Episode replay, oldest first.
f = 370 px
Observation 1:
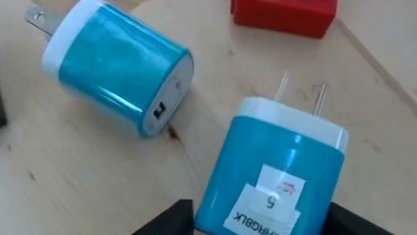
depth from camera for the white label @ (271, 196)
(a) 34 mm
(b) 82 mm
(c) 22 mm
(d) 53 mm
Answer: b
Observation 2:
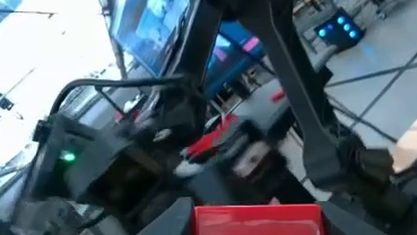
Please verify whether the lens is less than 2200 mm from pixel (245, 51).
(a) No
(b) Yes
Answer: b
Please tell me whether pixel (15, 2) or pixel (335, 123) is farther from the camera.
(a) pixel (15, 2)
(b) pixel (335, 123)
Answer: a
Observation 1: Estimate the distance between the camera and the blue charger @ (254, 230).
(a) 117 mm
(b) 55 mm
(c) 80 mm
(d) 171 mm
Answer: c
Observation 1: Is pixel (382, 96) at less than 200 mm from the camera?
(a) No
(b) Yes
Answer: b
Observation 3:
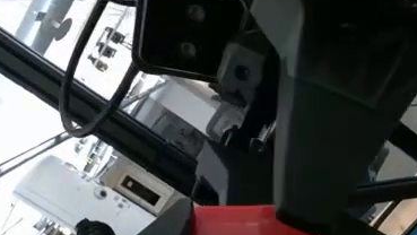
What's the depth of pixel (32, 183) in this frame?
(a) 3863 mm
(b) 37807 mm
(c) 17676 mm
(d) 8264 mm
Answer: a
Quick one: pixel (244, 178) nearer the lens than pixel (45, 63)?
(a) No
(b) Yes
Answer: b
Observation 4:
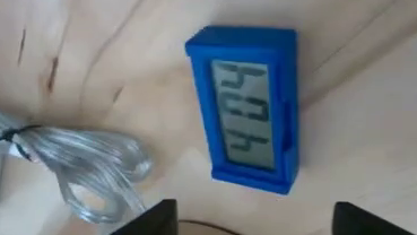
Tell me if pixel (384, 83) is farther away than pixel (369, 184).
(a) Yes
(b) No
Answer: b
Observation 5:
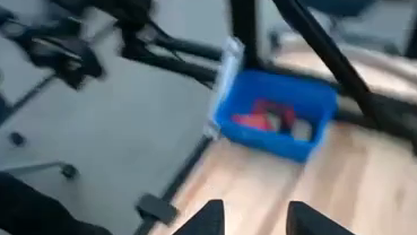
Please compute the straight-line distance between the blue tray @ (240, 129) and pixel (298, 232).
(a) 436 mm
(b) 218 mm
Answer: a
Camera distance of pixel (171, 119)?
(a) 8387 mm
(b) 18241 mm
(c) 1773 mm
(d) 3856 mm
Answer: c
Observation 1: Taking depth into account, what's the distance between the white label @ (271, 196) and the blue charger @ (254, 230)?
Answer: 8 mm.
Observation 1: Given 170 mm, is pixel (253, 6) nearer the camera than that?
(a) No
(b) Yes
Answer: b
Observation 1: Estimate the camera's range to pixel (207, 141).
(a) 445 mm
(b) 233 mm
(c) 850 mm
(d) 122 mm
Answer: d
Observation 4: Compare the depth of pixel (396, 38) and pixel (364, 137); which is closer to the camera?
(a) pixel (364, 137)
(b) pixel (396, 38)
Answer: b
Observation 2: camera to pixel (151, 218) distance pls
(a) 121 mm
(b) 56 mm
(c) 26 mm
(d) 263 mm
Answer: d
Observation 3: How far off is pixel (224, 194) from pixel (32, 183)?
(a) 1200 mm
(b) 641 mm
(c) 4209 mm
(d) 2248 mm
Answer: c
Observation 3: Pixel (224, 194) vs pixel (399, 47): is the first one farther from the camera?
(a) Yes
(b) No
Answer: a
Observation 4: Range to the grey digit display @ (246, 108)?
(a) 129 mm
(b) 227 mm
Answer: a
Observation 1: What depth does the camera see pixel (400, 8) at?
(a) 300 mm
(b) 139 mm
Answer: b
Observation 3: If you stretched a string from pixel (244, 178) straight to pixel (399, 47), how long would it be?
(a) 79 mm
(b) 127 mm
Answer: a
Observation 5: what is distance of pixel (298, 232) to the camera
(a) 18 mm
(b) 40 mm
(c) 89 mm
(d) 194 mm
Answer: c
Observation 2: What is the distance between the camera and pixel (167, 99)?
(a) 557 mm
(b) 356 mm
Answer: b
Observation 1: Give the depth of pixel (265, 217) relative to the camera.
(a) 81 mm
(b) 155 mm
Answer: a
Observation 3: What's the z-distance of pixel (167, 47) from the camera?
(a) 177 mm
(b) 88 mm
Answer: a
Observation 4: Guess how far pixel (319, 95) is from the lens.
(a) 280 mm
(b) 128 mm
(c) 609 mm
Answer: b
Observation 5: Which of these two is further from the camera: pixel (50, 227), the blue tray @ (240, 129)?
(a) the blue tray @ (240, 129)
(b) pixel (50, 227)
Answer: b
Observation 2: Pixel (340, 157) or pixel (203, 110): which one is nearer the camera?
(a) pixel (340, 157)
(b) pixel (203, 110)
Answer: b
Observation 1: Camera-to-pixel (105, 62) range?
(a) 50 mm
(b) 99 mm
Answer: b
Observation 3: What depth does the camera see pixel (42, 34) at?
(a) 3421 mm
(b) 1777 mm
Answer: a
